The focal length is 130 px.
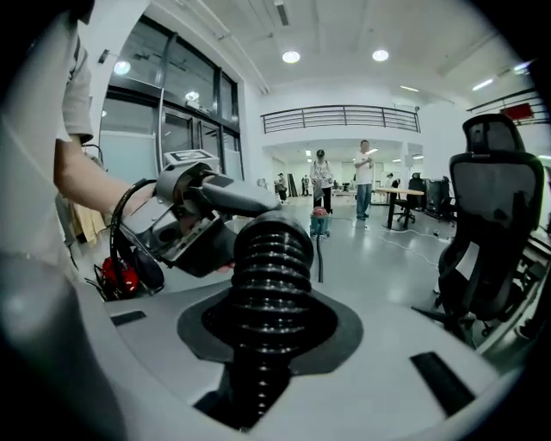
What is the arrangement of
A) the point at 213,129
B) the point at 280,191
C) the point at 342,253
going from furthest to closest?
the point at 280,191 → the point at 213,129 → the point at 342,253

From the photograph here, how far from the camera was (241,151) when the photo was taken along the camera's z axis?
390.6 cm

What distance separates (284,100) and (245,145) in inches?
107.92

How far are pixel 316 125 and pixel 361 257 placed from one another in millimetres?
4796

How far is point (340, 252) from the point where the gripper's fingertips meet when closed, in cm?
182.4

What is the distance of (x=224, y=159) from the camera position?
314.3 cm

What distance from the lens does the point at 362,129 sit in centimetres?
363.4

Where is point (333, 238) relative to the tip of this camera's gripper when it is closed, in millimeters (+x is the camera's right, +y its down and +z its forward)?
(1041, 324, 1949)

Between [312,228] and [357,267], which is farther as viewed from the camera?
[312,228]

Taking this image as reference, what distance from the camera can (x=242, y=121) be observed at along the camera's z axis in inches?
142.29

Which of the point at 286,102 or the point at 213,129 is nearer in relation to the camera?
the point at 213,129

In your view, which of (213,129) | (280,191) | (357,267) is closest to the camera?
(357,267)

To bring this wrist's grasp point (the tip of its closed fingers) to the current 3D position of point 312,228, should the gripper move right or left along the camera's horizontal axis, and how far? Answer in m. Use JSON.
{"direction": "right", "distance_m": 0.718}

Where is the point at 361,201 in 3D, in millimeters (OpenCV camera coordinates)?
(2154, -353, 2788)

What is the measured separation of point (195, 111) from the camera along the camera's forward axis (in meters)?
2.010

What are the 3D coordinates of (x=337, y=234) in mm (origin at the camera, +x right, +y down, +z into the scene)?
(1179, 340, 2178)

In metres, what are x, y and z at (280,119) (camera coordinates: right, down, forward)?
(0.327, -3.802, 4.461)

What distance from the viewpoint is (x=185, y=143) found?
2028mm

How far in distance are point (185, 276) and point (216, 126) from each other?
3329 mm

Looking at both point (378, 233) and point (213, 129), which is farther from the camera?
point (213, 129)

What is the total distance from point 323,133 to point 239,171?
3.292 m

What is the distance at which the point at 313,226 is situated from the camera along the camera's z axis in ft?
7.284

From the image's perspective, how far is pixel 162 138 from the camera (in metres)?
1.561

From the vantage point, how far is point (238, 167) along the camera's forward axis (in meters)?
3.929

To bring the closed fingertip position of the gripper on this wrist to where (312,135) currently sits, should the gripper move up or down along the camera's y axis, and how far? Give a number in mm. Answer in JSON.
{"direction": "up", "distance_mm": 2988}

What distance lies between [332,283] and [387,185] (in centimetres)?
596.7

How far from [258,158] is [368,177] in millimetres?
3584
